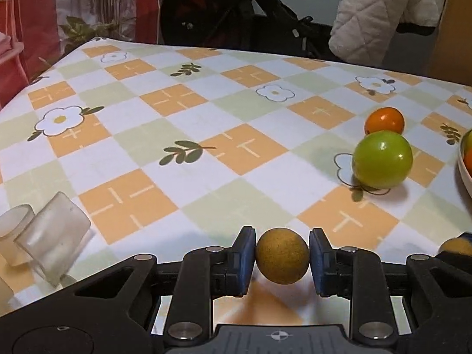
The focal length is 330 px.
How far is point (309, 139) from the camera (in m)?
0.301
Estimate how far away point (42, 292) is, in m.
0.140
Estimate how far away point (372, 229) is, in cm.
22.1
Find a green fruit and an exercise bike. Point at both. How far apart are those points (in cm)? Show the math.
Green fruit: at (383, 159), depth ≈ 23.1 cm
Exercise bike: at (206, 8), depth ≈ 114.7 cm
Offset across the image ≈ 68.7 cm
Depth offset = 114.7 - 23.1 = 91.6 cm
Distance = √(offset across the image² + depth offset²) = √(68.7² + 91.6²) = 114.5 cm
